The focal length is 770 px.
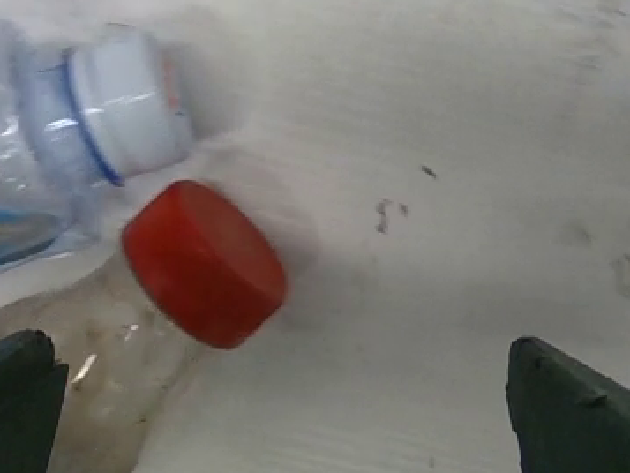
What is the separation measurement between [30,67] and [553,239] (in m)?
0.129

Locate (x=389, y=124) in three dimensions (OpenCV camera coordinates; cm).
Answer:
(1.8, -2.8, 19.0)

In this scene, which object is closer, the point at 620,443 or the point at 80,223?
the point at 620,443

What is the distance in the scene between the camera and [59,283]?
217 millimetres

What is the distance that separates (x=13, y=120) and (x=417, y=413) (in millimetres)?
128

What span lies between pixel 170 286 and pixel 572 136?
3.98 inches

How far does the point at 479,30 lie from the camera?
181mm

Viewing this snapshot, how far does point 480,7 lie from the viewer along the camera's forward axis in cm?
18.0

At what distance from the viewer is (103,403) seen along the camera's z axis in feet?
0.581

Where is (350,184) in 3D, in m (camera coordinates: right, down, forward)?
(0.009, -0.013, 0.196)

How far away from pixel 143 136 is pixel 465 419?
0.114 meters

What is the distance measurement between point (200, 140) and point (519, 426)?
0.355 feet

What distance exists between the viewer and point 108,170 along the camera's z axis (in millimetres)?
170

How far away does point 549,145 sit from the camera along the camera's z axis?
7.31 inches

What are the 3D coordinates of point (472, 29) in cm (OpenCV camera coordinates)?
(3.7, -4.9, 18.2)

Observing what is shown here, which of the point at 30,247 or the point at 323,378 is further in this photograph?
the point at 323,378

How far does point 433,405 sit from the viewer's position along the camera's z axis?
0.685ft

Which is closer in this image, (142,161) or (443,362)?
(142,161)

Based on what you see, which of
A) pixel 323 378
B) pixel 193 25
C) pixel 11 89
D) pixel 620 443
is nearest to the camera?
pixel 620 443

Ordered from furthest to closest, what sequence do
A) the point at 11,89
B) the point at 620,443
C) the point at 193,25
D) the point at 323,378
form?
the point at 323,378 → the point at 193,25 → the point at 11,89 → the point at 620,443

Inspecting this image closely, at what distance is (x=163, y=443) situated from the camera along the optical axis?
226mm

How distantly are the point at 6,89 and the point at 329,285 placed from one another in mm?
93

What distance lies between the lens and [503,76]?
0.601 ft
